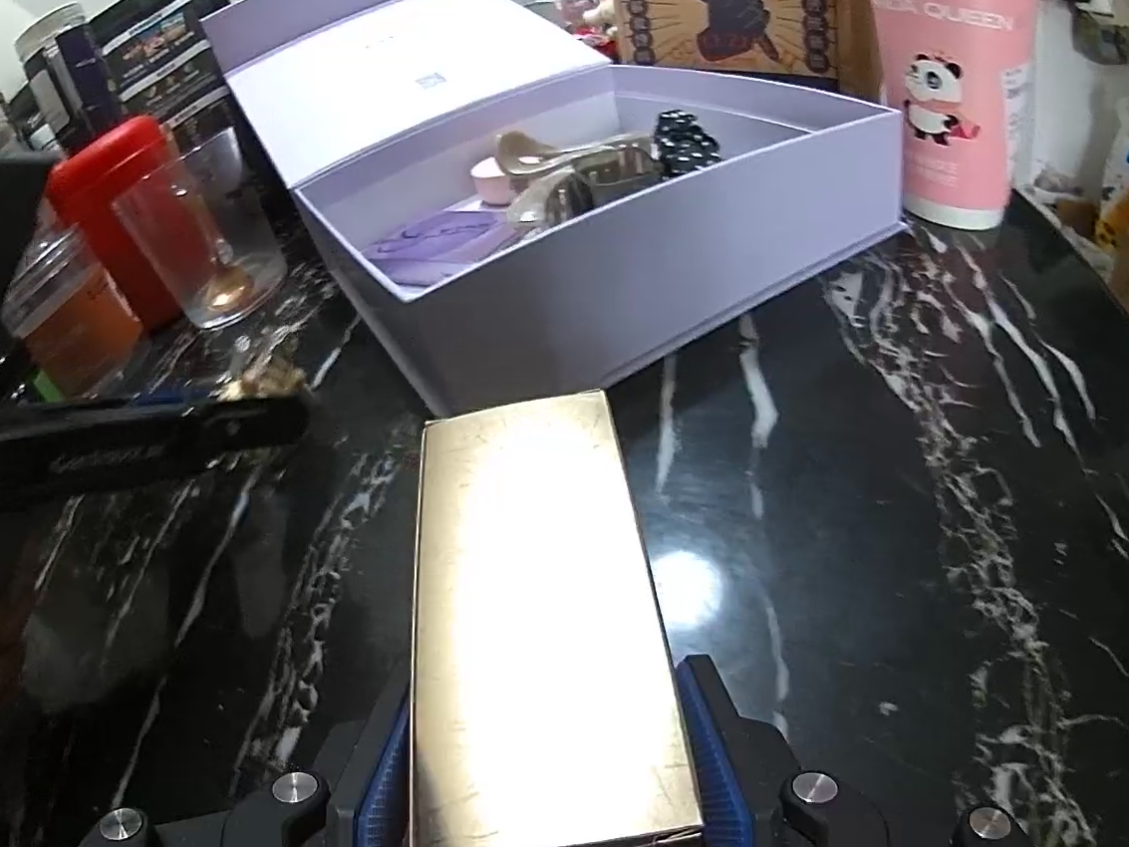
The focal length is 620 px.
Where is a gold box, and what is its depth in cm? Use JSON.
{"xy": [548, 731], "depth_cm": 9.2}
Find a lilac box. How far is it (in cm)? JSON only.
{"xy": [377, 75], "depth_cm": 32.6}
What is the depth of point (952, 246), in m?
0.21
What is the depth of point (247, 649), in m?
0.17
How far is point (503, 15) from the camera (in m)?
0.35
